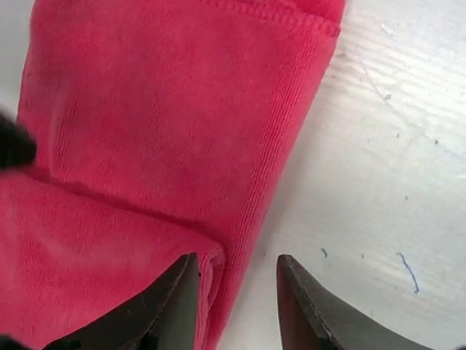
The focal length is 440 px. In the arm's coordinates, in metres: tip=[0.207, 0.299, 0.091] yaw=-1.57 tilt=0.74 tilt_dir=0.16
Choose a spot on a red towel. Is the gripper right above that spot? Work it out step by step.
Red towel: pixel (179, 54)
Where the gripper would land: (255, 231)
Gap right in the picture ≈ -0.034 m
Gap up in the picture ≈ 0.081 m
Picture right, in the arm's axes = (cos(yaw), sin(yaw)) = (cos(-1.57), sin(-1.57)) = (0.001, -1.000)
Picture up, in the arm's axes = (-sin(yaw), cos(yaw)) = (1.000, 0.001)
Move = gap right · picture right + gap up · picture up = -0.034 · (0.001, -1.000) + 0.081 · (1.000, 0.001) = (0.081, 0.034) m
Goal = tip + move = (0.207, 0.299) + (0.081, 0.034) = (0.288, 0.333) m
Length of the move = √(0.081² + 0.034²) = 0.088 m
Lined up (within 0.02 m)? 0.088 ≥ 0.02, so no
